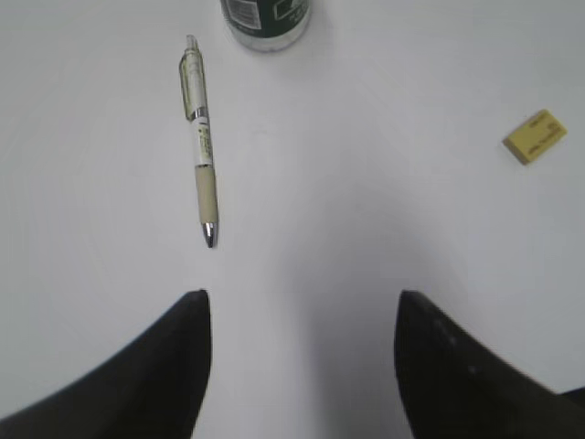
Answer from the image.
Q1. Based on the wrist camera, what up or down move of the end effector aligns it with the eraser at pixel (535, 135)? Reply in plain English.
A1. Aligning the fingers with the eraser at pixel (535, 135), as seen in the wrist camera, takes a vertical move of 0.011 m up.

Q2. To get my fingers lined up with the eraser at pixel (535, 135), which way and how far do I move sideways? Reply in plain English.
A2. The lateral move that lines the hand up with the eraser at pixel (535, 135) is 0.153 m to the right.

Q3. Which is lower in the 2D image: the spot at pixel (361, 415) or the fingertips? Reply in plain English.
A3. In the 2D image, the spot at pixel (361, 415) appears lower than the fingertips.

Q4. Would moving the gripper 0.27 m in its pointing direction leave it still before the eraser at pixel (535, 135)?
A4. no

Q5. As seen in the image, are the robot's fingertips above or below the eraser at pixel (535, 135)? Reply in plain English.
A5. In the image, the robot's fingertips are below the eraser at pixel (535, 135).

